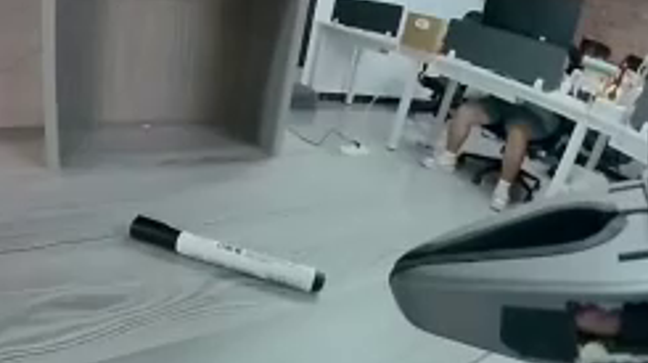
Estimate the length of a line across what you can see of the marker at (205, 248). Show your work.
Real size ≈ 14.7 cm
Opposite edges: (130, 225), (322, 286)
Size in pixels = √((322 - 130)² + (286 - 225)²) = 201 px
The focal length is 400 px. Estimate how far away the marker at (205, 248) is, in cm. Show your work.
Distance = focal length · real size / size in pixels = 400 · 14.7 / 201 = 29.3 cm
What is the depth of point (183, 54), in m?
0.495
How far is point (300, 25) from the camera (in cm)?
42.1
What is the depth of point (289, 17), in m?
0.425
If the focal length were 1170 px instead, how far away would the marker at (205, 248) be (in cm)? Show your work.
Distance = focal length · real size / size in pixels = 1170 · 14.7 / 201 = 85.6 cm
